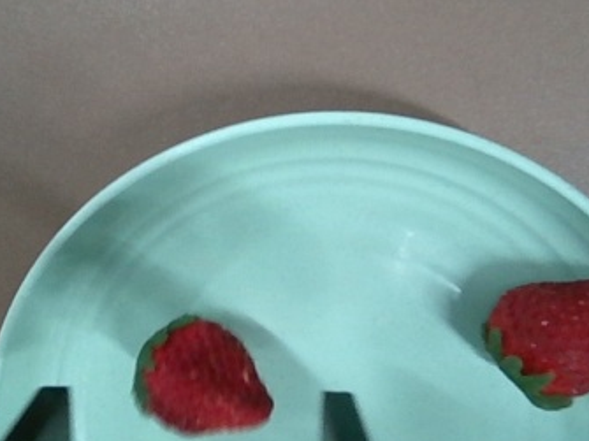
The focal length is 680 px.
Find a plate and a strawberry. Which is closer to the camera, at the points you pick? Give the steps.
Plate: pixel (356, 243), depth ≈ 19.6 cm
Strawberry: pixel (551, 332), depth ≈ 17.3 cm
Comparison: 17.3 < 19.6
Answer: strawberry
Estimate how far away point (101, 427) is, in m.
0.21
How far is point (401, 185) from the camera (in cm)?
18.7
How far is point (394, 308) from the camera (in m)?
0.20
